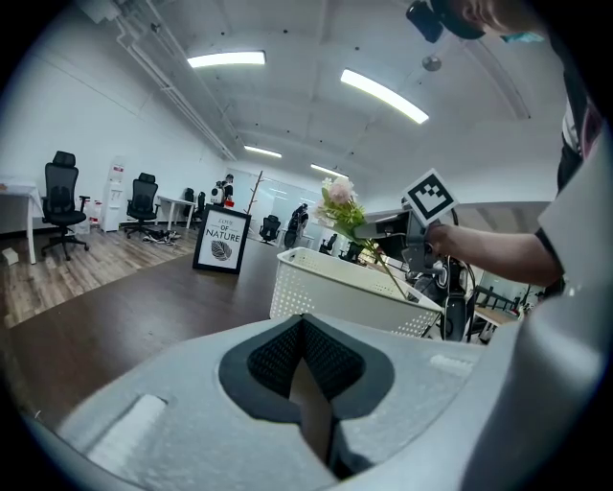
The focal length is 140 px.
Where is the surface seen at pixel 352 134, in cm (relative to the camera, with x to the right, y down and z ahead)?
(125.9, -277.6, 308.5)

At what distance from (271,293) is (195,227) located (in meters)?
4.856

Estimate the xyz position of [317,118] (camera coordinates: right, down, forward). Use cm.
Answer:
(34.5, -308.0, 291.0)

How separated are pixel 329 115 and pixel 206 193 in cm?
434.8

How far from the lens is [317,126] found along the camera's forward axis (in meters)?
3.173

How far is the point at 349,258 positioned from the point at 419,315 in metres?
4.133

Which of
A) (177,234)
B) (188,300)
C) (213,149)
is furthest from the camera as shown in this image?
(213,149)

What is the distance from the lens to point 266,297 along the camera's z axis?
382mm

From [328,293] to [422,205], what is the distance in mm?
211

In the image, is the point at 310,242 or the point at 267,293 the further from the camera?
the point at 310,242

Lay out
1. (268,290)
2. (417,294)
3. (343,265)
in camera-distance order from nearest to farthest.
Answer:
(417,294)
(268,290)
(343,265)

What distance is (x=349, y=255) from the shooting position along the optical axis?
13.764 feet

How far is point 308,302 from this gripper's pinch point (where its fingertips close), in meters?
0.160

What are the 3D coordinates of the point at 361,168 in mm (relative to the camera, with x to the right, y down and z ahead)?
(1940, -2519, 4347)

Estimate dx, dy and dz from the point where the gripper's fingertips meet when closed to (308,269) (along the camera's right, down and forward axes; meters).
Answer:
(0.001, -0.007, 0.142)

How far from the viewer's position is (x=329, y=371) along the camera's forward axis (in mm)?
67

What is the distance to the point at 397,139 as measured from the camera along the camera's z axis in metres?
2.603

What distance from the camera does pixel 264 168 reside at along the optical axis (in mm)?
4878

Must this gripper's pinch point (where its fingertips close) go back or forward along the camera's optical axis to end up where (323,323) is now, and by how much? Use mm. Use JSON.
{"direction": "back", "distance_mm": 23}

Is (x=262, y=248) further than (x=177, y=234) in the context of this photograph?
No

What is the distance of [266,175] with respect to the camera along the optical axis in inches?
193.26

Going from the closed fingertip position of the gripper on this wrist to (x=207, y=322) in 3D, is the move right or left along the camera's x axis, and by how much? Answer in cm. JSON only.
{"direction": "left", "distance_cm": 18.5}

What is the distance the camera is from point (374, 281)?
1.488 feet

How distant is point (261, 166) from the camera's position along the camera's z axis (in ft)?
15.946

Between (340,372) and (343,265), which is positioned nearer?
(340,372)

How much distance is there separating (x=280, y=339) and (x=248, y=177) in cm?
571.0

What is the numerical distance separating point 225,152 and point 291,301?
5.659 metres
